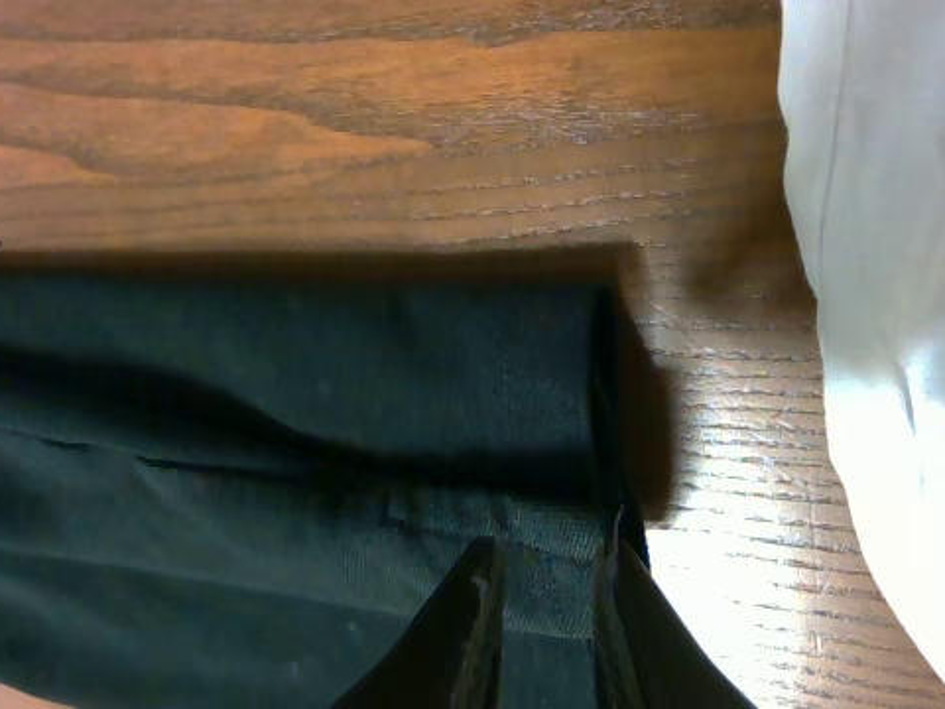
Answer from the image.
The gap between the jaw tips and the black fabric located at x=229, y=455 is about 12cm.
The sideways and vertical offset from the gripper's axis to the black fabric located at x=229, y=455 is 9cm left and 3cm down.
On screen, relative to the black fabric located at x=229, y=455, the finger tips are lower.
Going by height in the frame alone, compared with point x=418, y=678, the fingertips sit higher.
